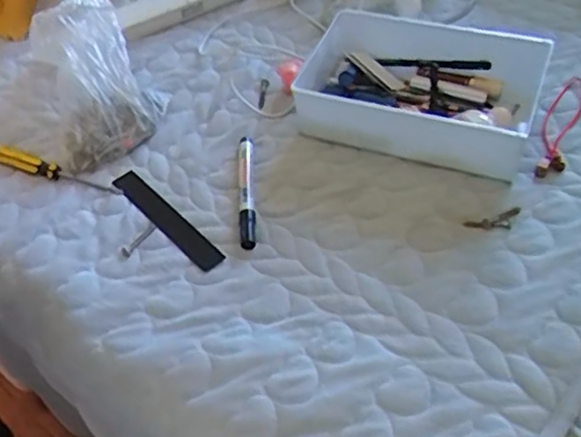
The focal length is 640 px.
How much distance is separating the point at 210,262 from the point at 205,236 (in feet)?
0.10

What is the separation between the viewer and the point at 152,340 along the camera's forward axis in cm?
50.6

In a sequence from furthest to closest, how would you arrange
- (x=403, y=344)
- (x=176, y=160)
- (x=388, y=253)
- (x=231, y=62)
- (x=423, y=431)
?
(x=231, y=62)
(x=176, y=160)
(x=388, y=253)
(x=403, y=344)
(x=423, y=431)

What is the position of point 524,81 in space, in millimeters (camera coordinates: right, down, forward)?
(234, -137, 645)

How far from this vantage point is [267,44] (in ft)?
2.47

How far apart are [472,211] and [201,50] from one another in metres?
0.37

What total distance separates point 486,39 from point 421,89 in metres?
0.08

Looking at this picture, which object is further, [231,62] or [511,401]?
[231,62]

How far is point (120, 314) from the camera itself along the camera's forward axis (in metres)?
0.52

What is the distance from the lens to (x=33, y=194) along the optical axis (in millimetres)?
619

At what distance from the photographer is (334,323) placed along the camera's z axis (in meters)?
0.51

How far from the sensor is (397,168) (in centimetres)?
61.2

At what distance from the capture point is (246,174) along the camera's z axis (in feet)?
1.99

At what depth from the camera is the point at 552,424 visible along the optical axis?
0.45 meters

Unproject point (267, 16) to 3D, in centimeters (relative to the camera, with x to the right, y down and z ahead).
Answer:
(-2.9, -24.8, 78.8)

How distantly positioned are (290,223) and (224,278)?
8.0 centimetres

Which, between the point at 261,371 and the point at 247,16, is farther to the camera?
the point at 247,16

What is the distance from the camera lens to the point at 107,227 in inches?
22.97

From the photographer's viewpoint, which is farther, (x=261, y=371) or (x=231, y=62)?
(x=231, y=62)

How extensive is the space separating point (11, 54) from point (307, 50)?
1.154 ft

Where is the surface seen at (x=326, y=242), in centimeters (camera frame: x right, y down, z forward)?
(3.1, 2.1, 56.4)

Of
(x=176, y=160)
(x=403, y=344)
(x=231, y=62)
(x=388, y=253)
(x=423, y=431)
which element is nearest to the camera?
(x=423, y=431)

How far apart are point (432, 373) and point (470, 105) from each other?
29.4 cm
